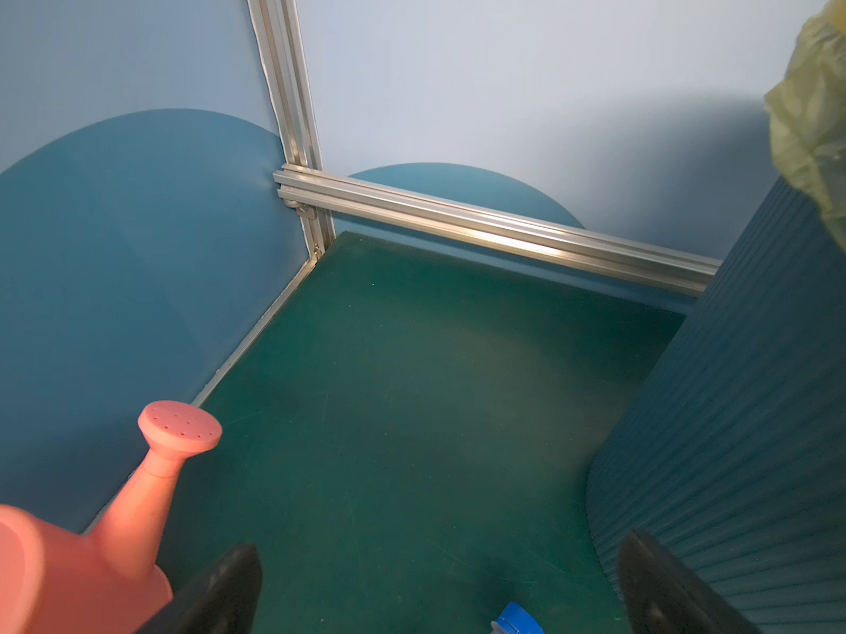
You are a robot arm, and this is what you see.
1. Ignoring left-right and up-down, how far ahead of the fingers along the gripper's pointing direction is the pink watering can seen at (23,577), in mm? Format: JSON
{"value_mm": 38}
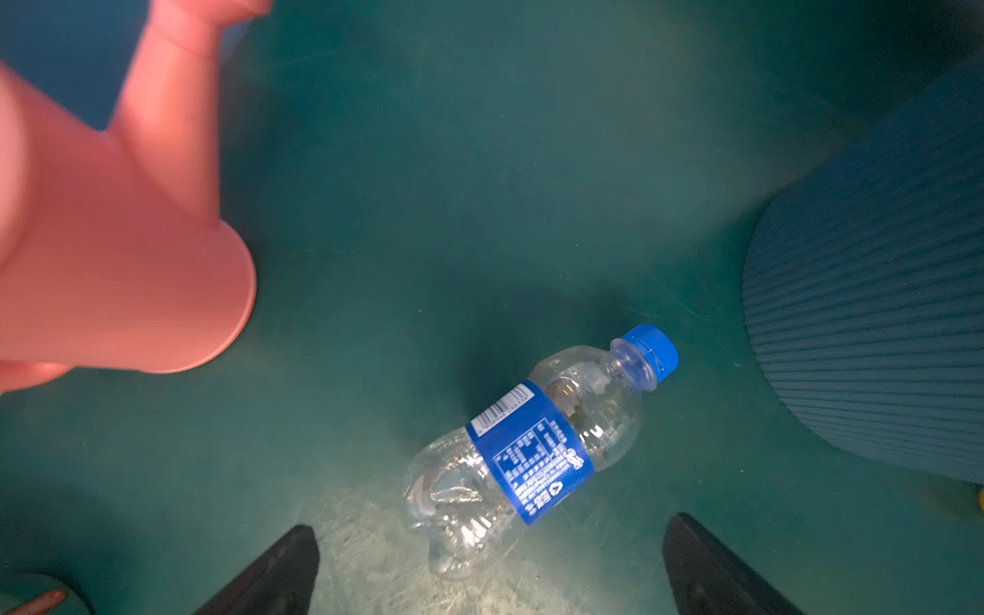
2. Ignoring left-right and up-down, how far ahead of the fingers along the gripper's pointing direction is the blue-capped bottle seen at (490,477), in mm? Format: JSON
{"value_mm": 53}
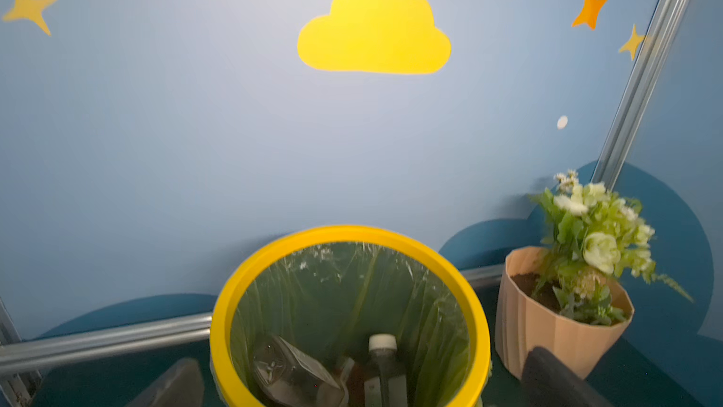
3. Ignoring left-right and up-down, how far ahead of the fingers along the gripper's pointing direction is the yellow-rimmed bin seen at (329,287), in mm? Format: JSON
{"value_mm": 272}
